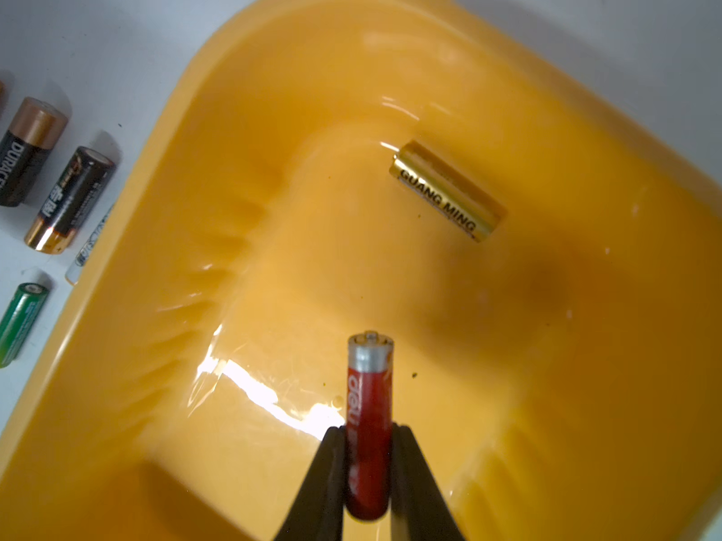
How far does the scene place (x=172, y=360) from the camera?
0.437 feet

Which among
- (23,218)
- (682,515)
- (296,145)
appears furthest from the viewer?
(23,218)

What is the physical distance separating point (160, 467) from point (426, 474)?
14.7 centimetres

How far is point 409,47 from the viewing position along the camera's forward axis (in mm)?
84

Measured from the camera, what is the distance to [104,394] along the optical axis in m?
0.106

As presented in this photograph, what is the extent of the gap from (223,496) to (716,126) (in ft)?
0.884

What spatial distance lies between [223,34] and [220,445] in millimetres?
157

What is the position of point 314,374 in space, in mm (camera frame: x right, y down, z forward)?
(-22, 45, 142)

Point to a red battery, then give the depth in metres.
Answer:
(369, 402), 0.082 metres

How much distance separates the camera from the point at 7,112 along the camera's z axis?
0.144 metres

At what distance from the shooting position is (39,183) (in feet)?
0.480

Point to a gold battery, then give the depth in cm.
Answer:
[446, 190], 11.9 cm

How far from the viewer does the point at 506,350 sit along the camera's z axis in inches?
5.30

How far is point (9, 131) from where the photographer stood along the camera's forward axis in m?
0.134

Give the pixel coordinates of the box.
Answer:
(633,350)

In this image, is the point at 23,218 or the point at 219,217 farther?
the point at 23,218

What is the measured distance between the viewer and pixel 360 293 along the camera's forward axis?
0.136 m

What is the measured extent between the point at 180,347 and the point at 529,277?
155mm

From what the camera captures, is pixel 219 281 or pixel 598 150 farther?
pixel 219 281

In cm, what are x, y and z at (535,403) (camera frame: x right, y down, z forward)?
(7.6, 5.4, 13.2)
